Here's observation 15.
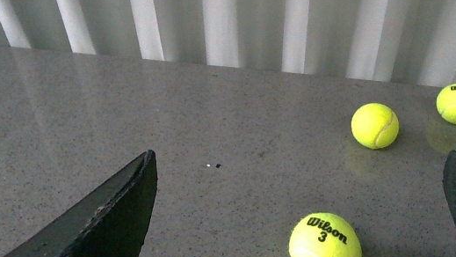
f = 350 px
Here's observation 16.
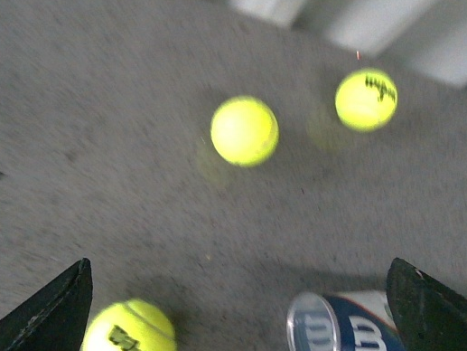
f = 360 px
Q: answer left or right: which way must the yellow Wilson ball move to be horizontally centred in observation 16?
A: right
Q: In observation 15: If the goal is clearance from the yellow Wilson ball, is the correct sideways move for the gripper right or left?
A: left
